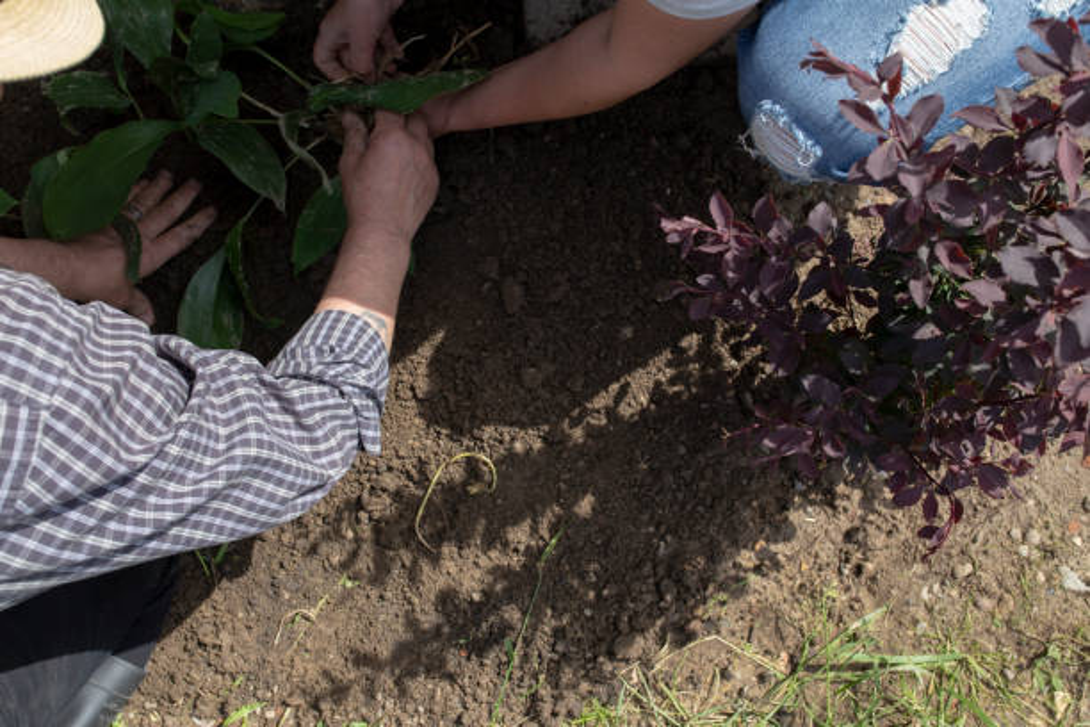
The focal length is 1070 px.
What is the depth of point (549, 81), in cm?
87.3
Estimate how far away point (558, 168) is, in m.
0.983
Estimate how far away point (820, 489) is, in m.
0.964
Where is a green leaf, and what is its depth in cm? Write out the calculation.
Location: (392, 91)
Edge pixels: (307, 102), (485, 75)
Span in the image = sqrt((485 - 307)^2 + (102 - 75)^2) = 180 px
Physical span: about 15.0 cm
Depth = focal length * physical span / span in the image = 1070 * 15.0 / 180 = 89.2 cm
